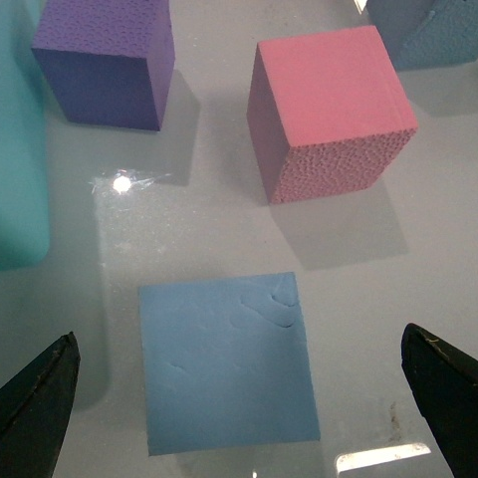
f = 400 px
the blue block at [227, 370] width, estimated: 0.059 meters.
